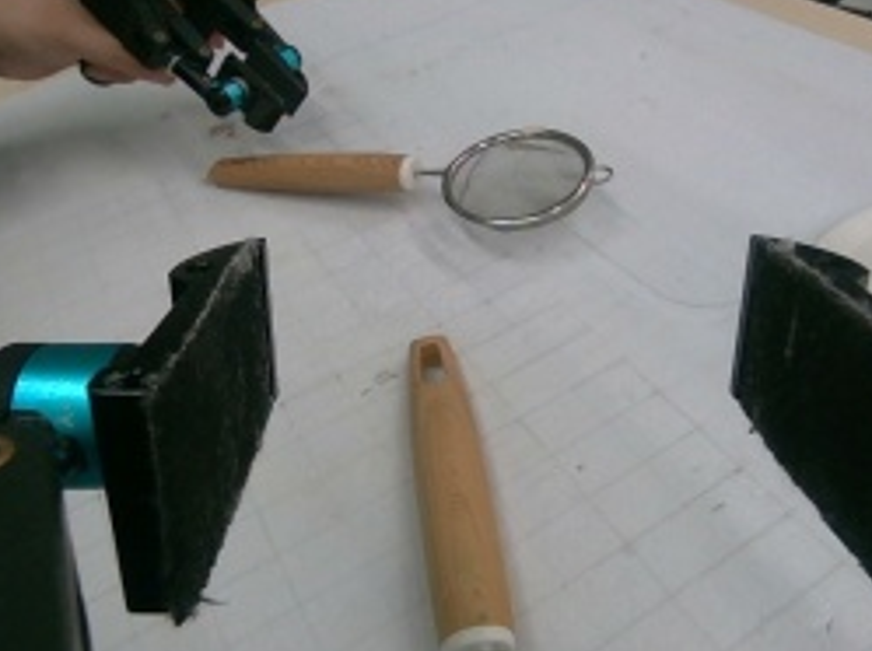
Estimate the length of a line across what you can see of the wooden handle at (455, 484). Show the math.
True size ≈ 2.1 cm
Edge pixels: (419, 491), (485, 480)
Size in the image = sqrt((485 - 419)^2 + (491 - 480)^2) = 67 px
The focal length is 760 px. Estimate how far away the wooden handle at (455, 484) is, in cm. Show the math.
Distance = focal length * true size / size in the image = 760 * 2.1 / 67 = 23.8 cm
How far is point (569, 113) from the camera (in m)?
0.43
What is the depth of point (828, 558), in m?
0.22
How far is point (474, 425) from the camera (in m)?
0.26
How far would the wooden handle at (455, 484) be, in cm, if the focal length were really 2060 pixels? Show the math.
Distance = focal length * true size / size in the image = 2060 * 2.1 / 67 = 64.6 cm
